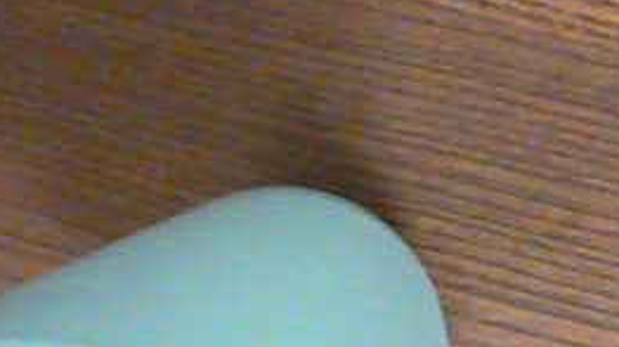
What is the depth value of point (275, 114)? 16.4 cm
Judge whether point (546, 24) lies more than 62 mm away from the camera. yes
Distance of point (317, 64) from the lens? 16.1 cm
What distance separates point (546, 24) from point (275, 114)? 5.8 cm
